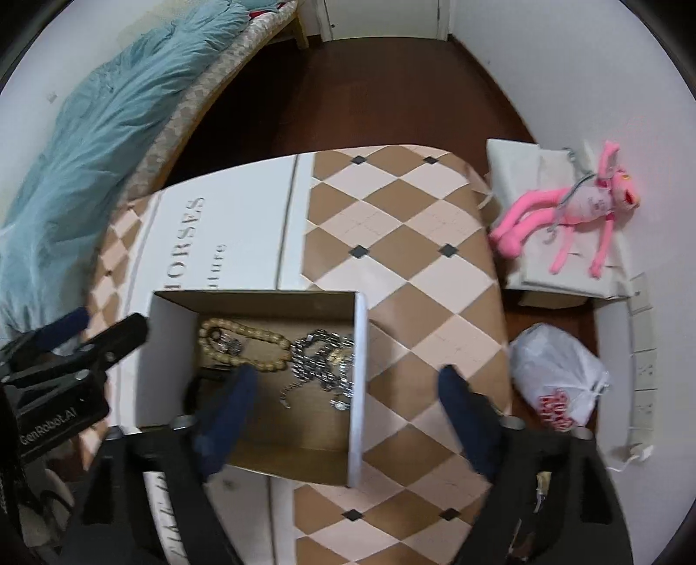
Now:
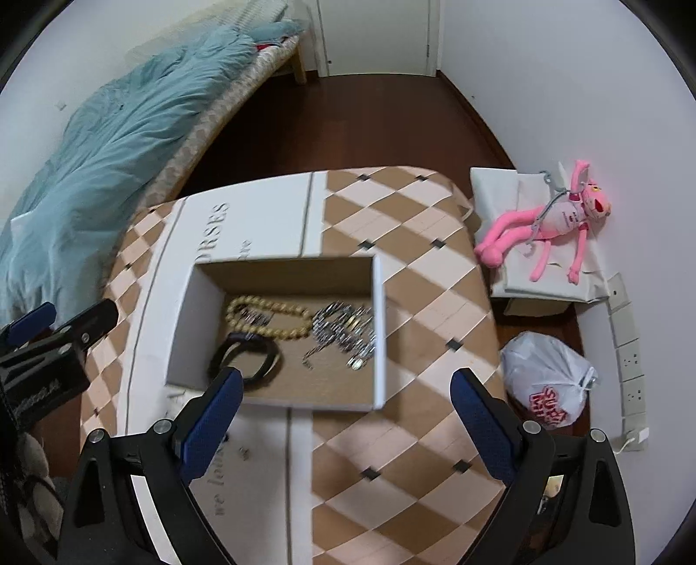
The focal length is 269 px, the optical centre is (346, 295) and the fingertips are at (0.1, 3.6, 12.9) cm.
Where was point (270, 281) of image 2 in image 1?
[242, 307]
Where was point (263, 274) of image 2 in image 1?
[233, 300]
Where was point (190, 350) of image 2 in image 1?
[161, 387]
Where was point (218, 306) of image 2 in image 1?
[190, 328]
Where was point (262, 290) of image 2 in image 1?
[235, 312]
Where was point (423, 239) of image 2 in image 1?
[431, 243]
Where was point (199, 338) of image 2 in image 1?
[171, 367]
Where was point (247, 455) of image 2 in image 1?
[232, 486]
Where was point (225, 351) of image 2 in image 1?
[200, 382]
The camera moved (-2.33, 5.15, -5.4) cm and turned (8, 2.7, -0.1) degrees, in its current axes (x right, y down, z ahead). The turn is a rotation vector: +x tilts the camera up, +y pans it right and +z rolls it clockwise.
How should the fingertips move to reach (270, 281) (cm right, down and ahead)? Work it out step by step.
In image 1: (242, 307)
Lens distortion: small
With the camera's turn undone = (242, 307) rotated by (-8, -2.7, 0.1) degrees = (225, 346)
Parallax in y = 346 - 281 = 65 px
Pixels from centre = 346 - 295 = 51 px
Depth = (focal length * move down - pixels from centre * move ahead) / parallax = (269 * 5.15 - 51 * (-5.4)) / 65 = (1385.35 - (-275.4)) / 65 = 1660.75 / 65 = 25.6 cm
Right of the camera ≈ -7.4 cm
Down from the camera ≈ -1.4 cm
Offset = (right, down, depth) - fingertips = (-7.4, -1.4, 25.6) - (0.1, 3.6, 12.9) = (-7.5, -5.0, 12.7) cm
Between the fingers? no
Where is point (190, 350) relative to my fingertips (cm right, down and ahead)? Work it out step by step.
In image 1: (161, 387)
Lens distortion: too large to triangulate
Depth by eye ≈ 21.6 cm
Right of the camera ≈ -14.4 cm
Down from the camera ≈ 5.1 cm
Offset = (right, down, depth) - fingertips = (-14.4, 5.1, 21.6) - (0.1, 3.6, 12.9) = (-14.5, 1.5, 8.7) cm
Between the fingers? no
